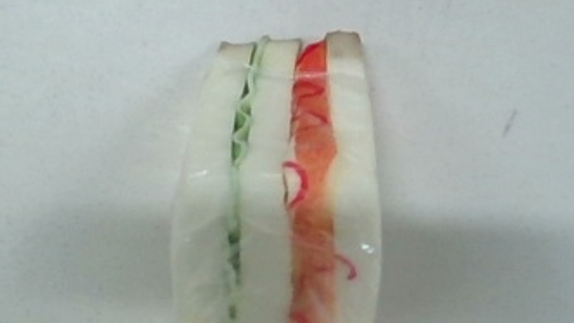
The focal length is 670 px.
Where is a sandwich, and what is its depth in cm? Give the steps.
Location: (274, 299)
Edges: (172, 299), (377, 299)
Size in pixels = 377 − 172 = 205 px
True size ≈ 4.7 cm
Depth = focal length × true size / size in pixels = 670 × 4.7 / 205 = 15.4 cm
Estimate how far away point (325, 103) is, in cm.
17.4
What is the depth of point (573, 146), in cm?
22.9
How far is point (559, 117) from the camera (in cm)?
22.7
